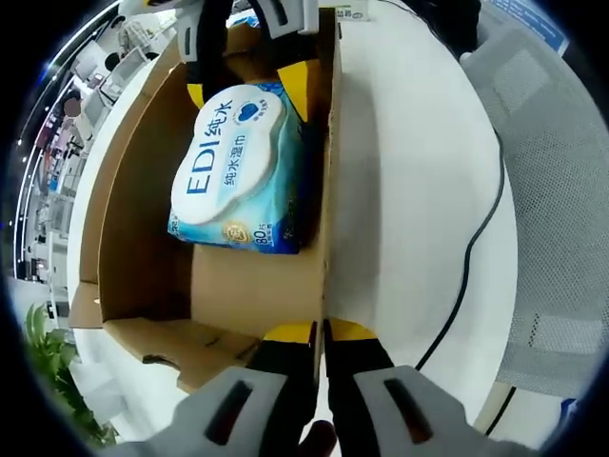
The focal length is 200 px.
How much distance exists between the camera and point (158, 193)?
0.128m

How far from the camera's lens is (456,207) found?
13.9 cm

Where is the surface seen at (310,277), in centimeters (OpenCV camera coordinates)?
(-0.4, 3.3, 14.2)

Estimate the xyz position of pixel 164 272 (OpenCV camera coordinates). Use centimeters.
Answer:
(-13.4, 3.6, 13.6)

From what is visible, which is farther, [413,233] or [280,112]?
[413,233]

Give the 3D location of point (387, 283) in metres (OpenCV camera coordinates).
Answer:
(0.052, 0.038, 0.138)

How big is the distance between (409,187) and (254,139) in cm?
12.1

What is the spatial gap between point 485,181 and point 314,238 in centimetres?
17.2

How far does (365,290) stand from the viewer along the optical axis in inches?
5.48

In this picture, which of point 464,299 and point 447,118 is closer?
point 464,299

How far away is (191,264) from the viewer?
0.517 feet

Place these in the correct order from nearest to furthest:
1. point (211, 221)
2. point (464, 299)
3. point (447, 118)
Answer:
point (211, 221)
point (464, 299)
point (447, 118)

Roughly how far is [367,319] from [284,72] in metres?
0.177

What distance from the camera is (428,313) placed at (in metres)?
0.128

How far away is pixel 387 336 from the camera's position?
0.428 feet

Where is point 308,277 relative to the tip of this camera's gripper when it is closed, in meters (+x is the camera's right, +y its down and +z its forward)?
(-0.003, -0.017, 0.018)

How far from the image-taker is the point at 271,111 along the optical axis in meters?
0.105

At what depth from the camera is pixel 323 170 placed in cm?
15.2

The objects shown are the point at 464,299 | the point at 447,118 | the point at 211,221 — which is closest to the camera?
the point at 211,221

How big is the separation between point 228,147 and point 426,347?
200 mm

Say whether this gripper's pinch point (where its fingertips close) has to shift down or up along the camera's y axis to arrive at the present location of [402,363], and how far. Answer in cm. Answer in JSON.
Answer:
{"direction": "down", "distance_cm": 5.4}

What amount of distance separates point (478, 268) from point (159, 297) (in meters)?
0.275

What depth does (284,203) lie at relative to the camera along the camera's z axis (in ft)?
0.358

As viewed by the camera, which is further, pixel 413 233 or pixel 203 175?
pixel 413 233

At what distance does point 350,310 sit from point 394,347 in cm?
4.8

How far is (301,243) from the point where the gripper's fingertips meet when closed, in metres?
0.048

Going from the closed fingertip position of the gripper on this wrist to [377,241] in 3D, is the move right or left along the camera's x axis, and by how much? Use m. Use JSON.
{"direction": "right", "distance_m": 0.047}
